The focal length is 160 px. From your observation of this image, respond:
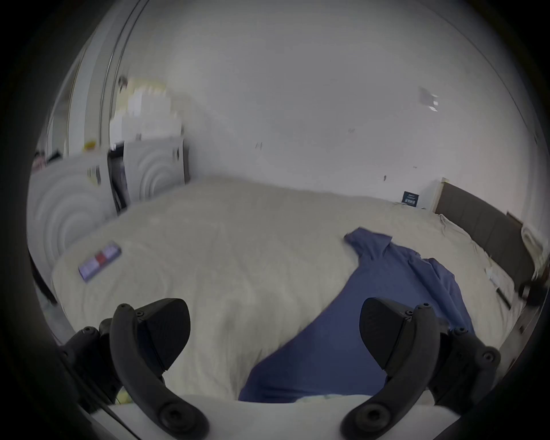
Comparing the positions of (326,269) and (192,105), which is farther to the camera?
(192,105)

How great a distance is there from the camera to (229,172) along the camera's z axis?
1219mm

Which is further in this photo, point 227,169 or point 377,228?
point 227,169

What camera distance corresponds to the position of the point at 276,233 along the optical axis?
53.4cm

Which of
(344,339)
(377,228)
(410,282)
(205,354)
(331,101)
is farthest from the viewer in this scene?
(331,101)

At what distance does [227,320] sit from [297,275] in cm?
19.4

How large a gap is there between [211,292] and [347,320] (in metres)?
0.285

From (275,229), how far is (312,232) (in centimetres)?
13.4

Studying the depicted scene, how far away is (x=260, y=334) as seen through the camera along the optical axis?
23.7 cm

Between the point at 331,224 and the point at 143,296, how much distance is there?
0.654m

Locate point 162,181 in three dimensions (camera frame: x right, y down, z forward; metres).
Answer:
(-0.763, -0.264, 0.908)

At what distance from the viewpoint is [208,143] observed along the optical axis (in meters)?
1.139

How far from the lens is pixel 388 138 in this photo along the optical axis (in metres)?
0.904

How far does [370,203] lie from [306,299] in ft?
2.959

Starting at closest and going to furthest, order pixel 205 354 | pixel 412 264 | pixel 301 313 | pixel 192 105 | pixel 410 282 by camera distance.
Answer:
pixel 205 354 → pixel 301 313 → pixel 410 282 → pixel 412 264 → pixel 192 105

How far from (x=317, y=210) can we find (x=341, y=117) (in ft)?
2.388

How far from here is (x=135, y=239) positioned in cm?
40.5

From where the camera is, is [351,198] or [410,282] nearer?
[410,282]

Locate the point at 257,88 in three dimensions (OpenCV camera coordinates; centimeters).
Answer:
(-12.7, -94.8, 90.5)

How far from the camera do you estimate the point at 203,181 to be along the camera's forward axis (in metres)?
1.036

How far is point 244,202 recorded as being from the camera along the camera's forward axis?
0.749 m

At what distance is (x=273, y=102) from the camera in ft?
3.099

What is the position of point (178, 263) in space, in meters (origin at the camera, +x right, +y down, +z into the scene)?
(-0.250, 0.110, 0.362)
